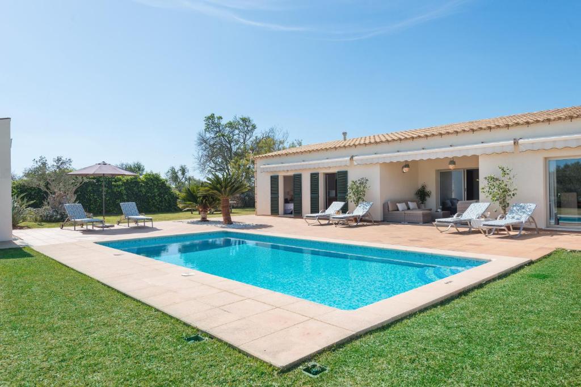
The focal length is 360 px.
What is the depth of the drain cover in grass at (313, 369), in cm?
374.2
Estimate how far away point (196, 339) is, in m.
4.574
